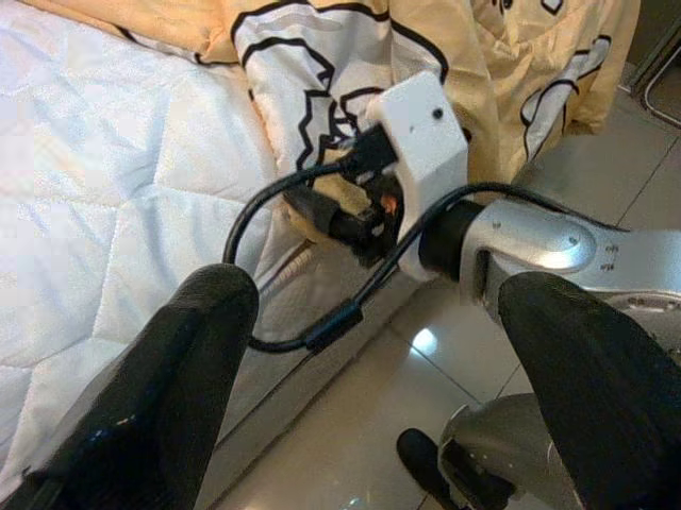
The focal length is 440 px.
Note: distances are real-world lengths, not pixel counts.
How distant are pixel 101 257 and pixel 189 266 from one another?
2.08 inches

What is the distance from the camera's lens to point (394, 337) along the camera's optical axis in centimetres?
87.0

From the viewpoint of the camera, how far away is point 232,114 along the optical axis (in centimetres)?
32.1

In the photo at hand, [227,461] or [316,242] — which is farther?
[227,461]

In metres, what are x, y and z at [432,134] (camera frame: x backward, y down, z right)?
(-0.215, -0.061, 0.044)

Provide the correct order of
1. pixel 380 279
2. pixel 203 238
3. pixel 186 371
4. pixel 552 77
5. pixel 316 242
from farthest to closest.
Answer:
pixel 552 77
pixel 316 242
pixel 203 238
pixel 380 279
pixel 186 371

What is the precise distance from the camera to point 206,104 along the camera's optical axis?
322 mm

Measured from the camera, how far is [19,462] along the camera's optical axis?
0.25 m

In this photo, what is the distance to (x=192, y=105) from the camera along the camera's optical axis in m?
0.32

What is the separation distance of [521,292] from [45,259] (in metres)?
0.28

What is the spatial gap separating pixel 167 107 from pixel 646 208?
114.0 centimetres

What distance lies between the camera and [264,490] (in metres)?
0.73

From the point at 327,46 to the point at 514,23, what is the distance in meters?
0.24

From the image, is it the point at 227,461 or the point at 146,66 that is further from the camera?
the point at 227,461

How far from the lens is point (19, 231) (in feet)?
0.87

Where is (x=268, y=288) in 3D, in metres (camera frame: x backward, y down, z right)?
(-0.338, 0.024, -0.059)

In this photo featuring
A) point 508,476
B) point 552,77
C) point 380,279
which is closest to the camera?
point 380,279

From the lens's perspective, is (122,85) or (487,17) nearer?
(122,85)

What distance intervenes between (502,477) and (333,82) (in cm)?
41.5

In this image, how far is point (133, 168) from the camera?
29.7 cm

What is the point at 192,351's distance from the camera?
68mm

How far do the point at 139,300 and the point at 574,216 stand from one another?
0.26 meters

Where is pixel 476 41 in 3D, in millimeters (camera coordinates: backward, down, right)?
(-334, -166, 101)
